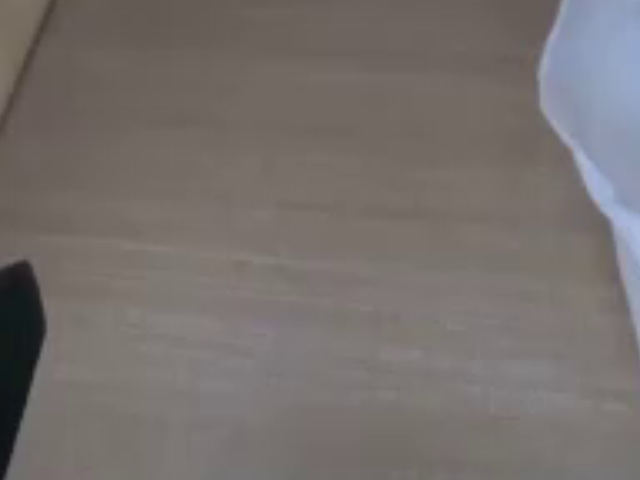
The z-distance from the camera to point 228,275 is 0.523 metres.
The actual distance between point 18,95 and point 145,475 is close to 0.241 metres.
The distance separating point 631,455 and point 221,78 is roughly 0.294 metres.
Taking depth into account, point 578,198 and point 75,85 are 0.270 metres apart.
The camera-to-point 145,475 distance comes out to 0.459 metres.
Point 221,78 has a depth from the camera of 0.606 metres.
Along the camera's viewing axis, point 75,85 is 0.605 metres out.
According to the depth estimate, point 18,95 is 0.602 metres from the camera.
